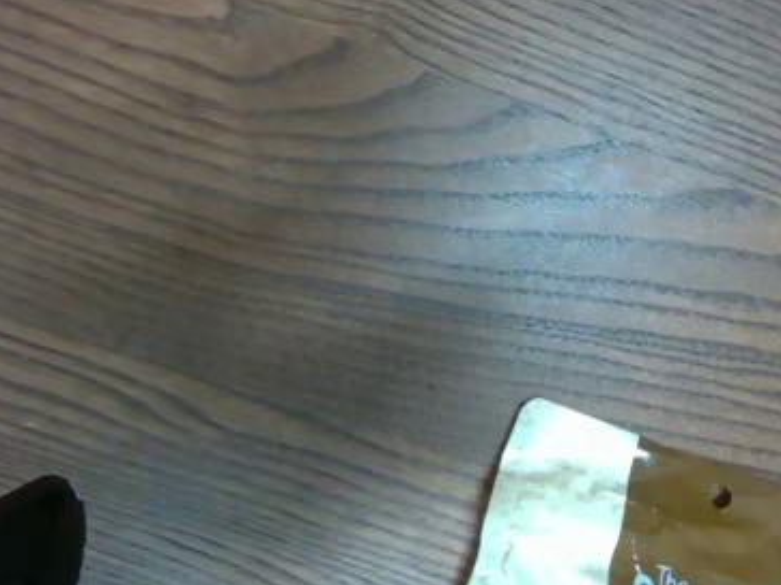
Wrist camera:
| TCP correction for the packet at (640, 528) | 3 in right / 4 in down |
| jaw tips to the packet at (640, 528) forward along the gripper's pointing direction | 4 in |
